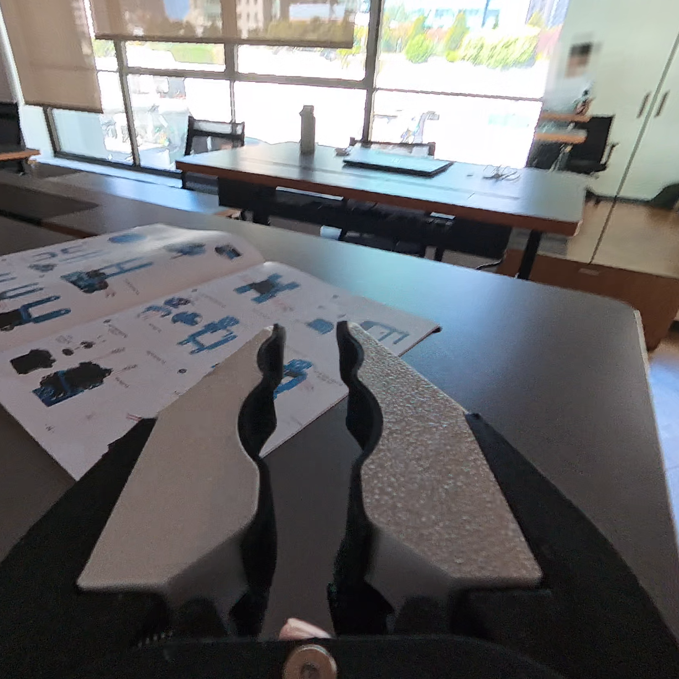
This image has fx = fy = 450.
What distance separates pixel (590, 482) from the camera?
0.240 m
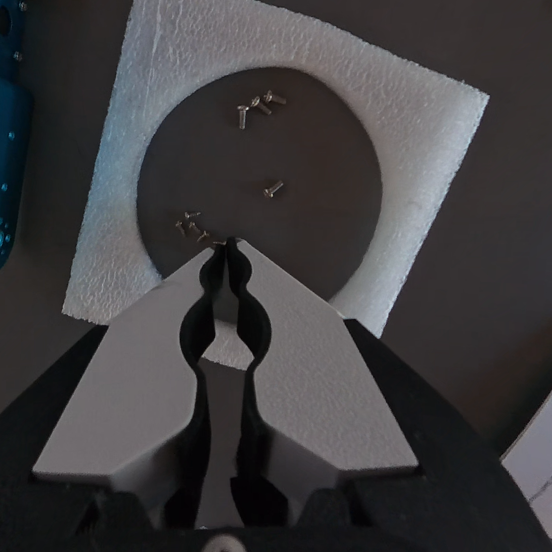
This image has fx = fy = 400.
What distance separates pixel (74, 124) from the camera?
0.136 m
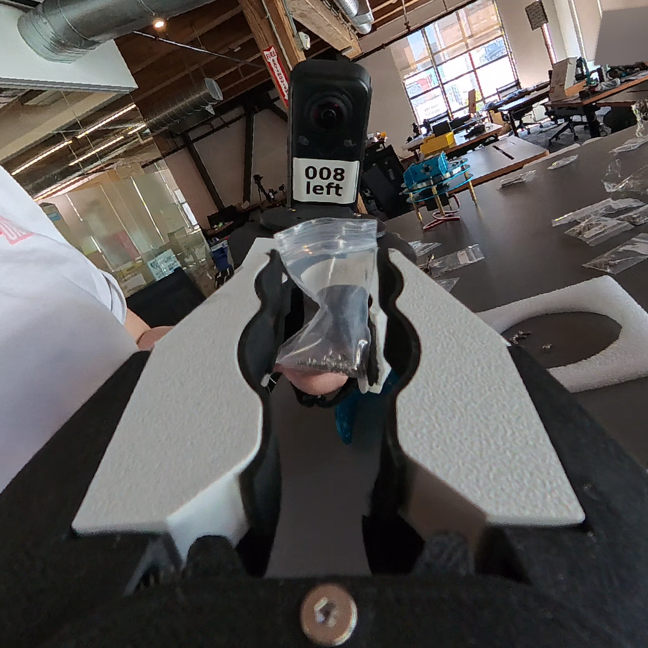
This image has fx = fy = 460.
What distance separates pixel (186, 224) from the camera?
4.307 m
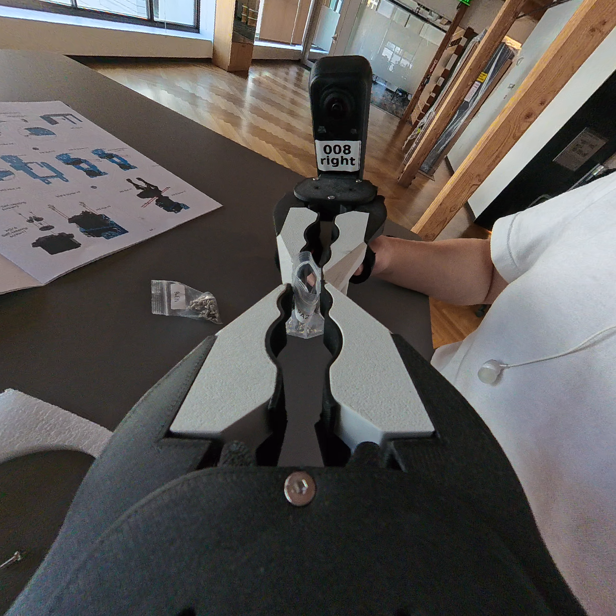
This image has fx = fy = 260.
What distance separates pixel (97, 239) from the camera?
0.242 m
